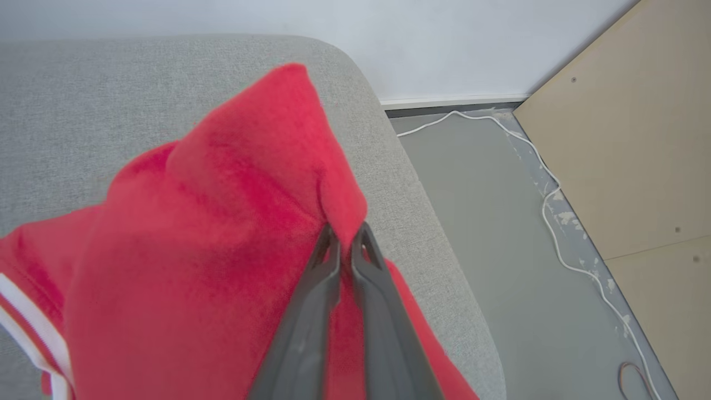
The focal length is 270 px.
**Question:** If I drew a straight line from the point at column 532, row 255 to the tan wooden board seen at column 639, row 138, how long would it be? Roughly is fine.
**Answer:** My estimate is 40 cm.

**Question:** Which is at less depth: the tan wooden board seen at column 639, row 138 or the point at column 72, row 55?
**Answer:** The point at column 72, row 55, it seems.

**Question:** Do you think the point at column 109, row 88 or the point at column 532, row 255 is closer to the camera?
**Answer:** The point at column 109, row 88, it seems.

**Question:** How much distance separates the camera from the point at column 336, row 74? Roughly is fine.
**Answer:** The depth is 34 cm.

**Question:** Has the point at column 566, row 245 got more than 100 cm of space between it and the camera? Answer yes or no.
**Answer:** no

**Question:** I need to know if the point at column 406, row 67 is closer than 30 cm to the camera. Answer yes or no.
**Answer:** no

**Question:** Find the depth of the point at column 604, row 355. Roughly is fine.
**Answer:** Roughly 66 cm.

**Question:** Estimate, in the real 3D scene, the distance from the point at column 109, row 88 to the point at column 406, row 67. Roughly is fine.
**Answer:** Looks like 54 cm.

